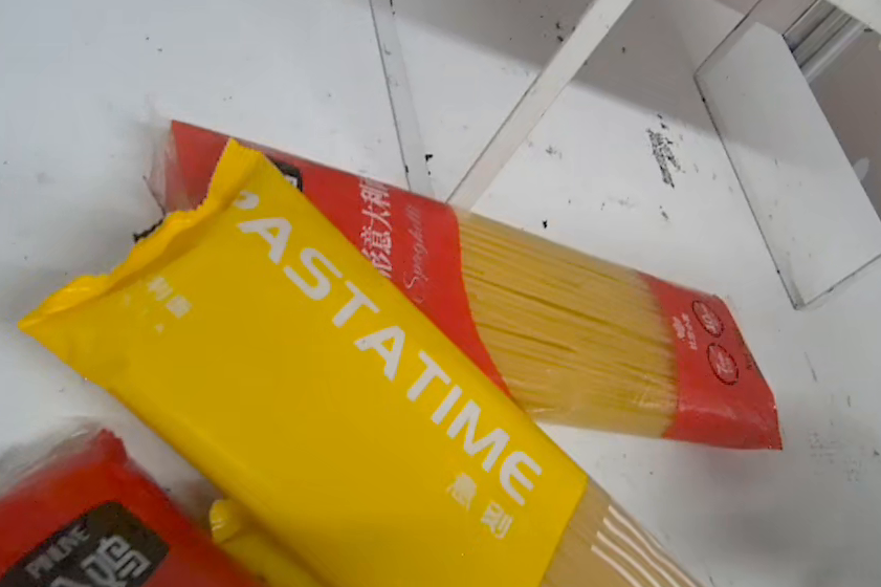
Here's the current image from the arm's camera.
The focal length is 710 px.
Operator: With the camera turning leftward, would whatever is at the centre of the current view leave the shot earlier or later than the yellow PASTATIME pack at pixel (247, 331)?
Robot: Earlier
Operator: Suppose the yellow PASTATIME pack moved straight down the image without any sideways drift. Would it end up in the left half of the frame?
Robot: Yes
